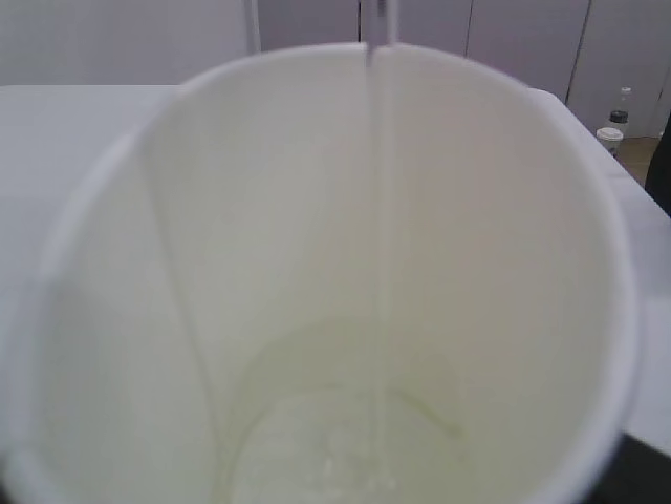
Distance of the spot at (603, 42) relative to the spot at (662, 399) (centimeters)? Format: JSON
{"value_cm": 190.9}
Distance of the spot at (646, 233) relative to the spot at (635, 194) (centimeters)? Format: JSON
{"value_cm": 5.2}
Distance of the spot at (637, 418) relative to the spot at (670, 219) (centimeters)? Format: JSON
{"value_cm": 18.3}
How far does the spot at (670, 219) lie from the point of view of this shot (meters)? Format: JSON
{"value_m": 0.346}
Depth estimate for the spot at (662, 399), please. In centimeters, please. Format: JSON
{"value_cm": 22.4}
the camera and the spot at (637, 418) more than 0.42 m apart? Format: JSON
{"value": false}
